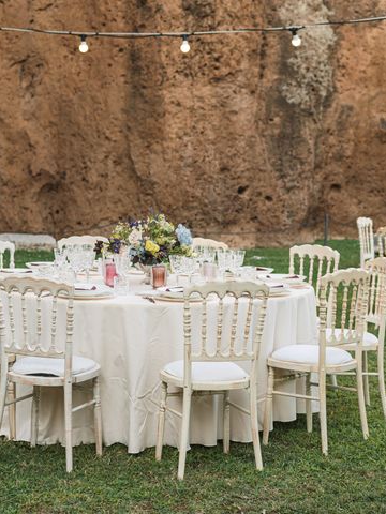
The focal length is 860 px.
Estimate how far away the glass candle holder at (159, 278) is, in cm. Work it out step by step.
Edges: (158, 264), (158, 288)
Physical size ≈ 14.6 cm
Apparent size = 288 - 264 = 24 px
Distance = focal length * physical size / apparent size = 860 * 14.6 / 24 = 523.2 cm
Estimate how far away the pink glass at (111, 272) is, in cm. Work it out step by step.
Edges: (111, 260), (111, 287)
Physical size ≈ 17.1 cm
Apparent size = 287 - 260 = 27 px
Distance = focal length * physical size / apparent size = 860 * 17.1 / 27 = 544.7 cm
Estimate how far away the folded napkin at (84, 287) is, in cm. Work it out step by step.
Edges: (74, 287), (97, 287)
Physical size ≈ 13.2 cm
Apparent size = 97 - 74 = 23 px
Distance = focal length * physical size / apparent size = 860 * 13.2 / 23 = 493.6 cm
